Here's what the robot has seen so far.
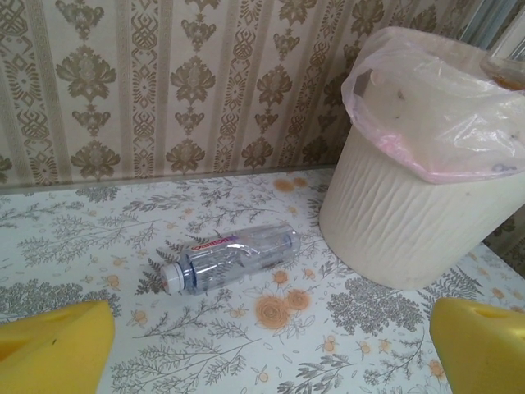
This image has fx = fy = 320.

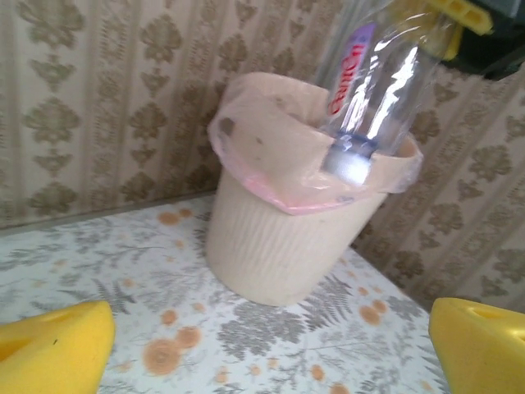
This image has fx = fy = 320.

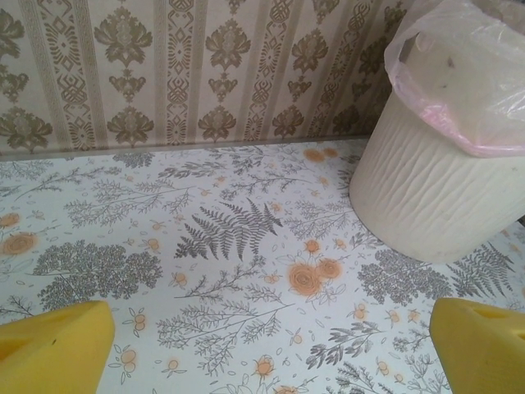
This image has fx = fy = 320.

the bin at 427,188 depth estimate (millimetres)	393
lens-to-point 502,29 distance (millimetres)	273
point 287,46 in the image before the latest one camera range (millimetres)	653
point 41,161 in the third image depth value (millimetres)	443
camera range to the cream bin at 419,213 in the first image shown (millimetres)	376
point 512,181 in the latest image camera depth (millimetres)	340
